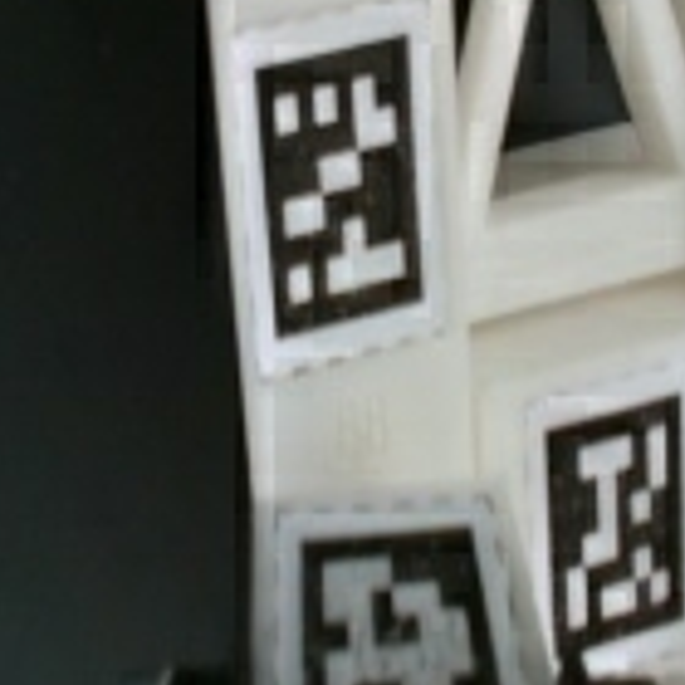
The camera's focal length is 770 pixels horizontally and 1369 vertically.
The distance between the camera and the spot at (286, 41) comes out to 9.6 centimetres.
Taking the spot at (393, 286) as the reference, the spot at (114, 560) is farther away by 10.7 centimetres.
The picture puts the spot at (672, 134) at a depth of 11.2 centimetres.
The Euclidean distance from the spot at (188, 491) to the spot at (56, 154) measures 5.9 centimetres.
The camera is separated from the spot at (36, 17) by 18.7 centimetres.
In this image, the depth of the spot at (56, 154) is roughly 19.2 centimetres.
